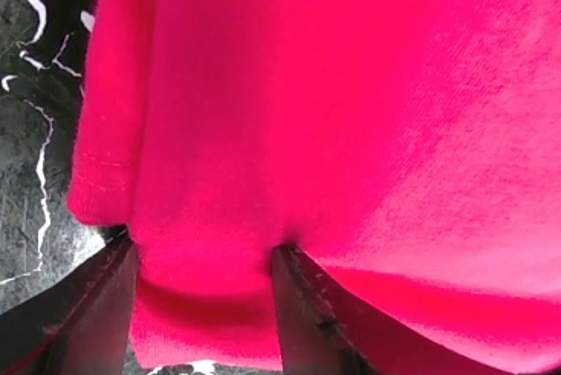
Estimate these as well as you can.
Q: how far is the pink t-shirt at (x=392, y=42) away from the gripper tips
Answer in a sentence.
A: The gap between the jaw tips and the pink t-shirt is about 7.0 cm.
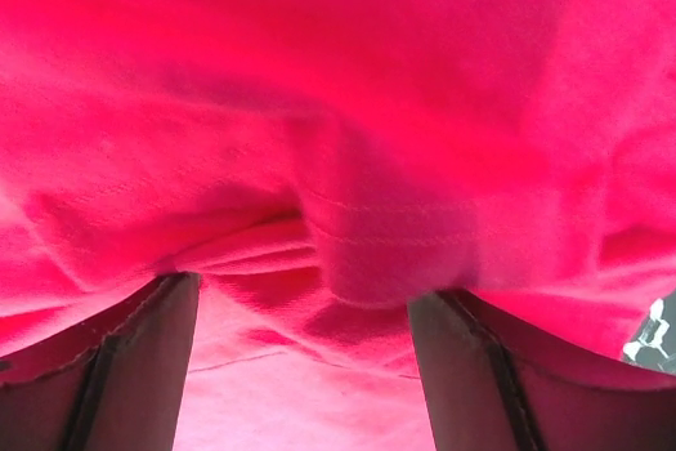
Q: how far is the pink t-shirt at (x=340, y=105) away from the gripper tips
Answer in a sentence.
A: The gap between the jaw tips and the pink t-shirt is about 6.1 cm.
